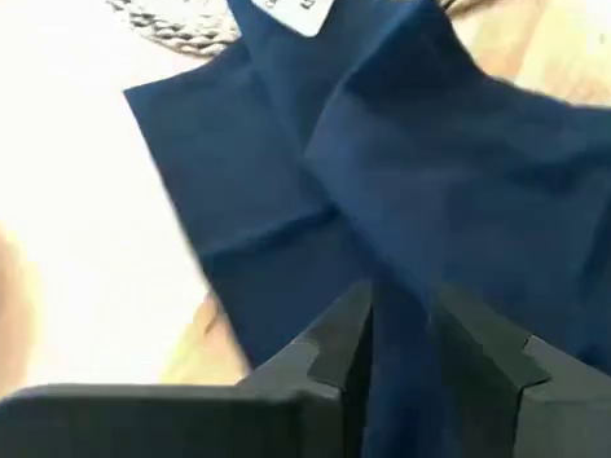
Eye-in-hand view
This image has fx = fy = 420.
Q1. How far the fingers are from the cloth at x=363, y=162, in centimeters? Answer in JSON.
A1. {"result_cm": 8.2}

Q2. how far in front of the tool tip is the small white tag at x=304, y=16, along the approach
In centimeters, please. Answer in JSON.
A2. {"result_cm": 15.5}

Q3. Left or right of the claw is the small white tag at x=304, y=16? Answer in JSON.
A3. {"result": "left"}

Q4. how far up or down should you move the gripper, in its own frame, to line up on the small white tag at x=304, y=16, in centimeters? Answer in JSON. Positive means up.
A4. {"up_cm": 8.7}

